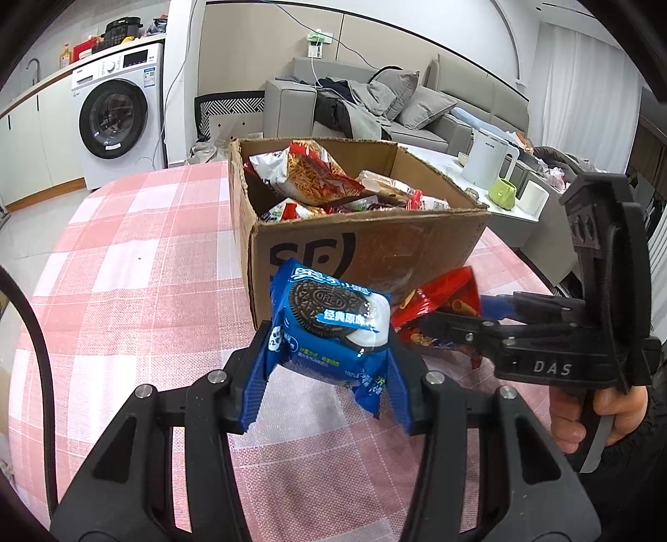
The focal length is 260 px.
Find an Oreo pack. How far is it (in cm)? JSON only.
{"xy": [329, 334], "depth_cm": 9.9}
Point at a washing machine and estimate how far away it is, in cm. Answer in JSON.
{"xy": [130, 126], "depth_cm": 116.7}
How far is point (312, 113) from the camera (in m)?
1.395
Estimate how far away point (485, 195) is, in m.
0.942
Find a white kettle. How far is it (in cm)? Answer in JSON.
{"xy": [482, 168], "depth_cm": 95.7}
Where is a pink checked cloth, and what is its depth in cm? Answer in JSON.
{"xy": [140, 296], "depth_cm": 23.2}
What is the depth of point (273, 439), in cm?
16.1
